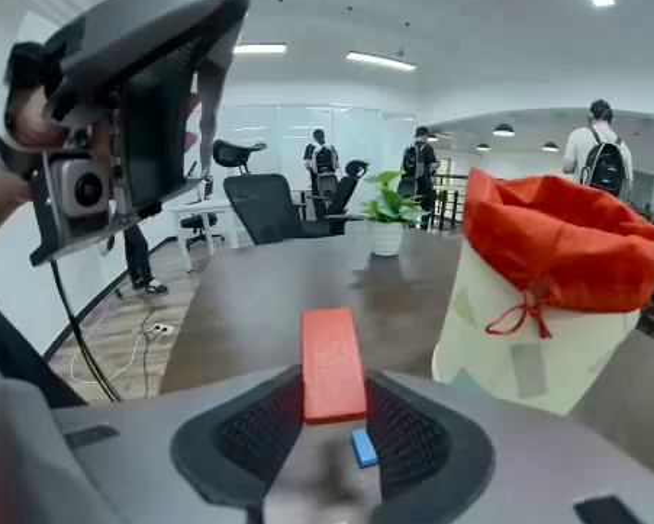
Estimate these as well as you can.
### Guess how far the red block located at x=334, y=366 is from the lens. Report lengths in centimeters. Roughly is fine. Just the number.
11

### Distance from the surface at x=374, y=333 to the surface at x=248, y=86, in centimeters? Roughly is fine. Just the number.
481

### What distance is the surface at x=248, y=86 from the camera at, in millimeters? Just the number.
3342

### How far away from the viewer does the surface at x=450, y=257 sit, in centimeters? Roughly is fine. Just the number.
57

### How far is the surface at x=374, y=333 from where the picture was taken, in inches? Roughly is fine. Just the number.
12

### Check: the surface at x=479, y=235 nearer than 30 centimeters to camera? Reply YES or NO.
YES

